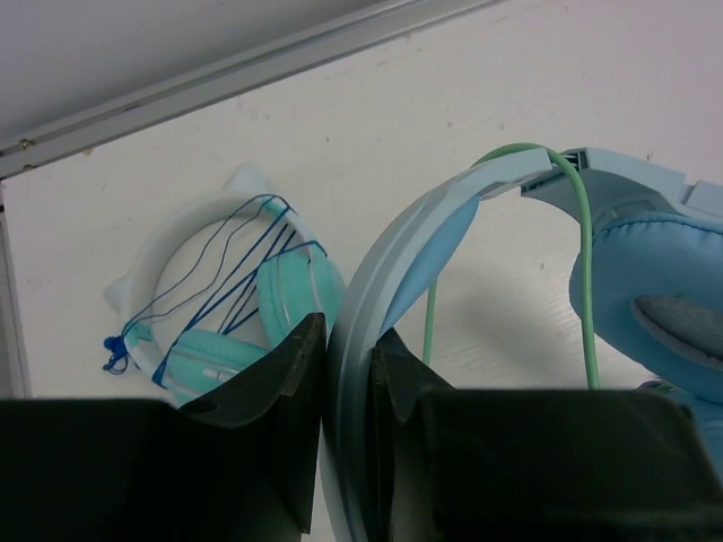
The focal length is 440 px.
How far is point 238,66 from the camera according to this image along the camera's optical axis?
0.429m

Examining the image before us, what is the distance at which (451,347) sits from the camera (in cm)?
34.4

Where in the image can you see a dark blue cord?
(234, 271)

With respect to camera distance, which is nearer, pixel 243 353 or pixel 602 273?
pixel 602 273

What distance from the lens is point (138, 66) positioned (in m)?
0.422

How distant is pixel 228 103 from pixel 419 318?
263 millimetres

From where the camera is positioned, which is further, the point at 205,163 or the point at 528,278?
the point at 205,163

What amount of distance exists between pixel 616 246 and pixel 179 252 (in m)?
0.333

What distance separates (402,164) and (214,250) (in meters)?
0.176

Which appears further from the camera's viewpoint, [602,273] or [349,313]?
[602,273]

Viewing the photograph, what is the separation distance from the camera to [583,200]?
0.145 meters

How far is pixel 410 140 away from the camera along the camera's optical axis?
380 mm

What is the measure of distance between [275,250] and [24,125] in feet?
1.031

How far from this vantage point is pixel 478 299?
348mm

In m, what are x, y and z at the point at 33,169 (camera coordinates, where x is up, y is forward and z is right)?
(0.103, 0.418, -0.317)

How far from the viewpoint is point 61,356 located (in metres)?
0.378

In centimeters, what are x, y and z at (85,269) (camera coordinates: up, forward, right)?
(0.7, 39.1, -25.0)

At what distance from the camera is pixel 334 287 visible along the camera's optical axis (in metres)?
0.303
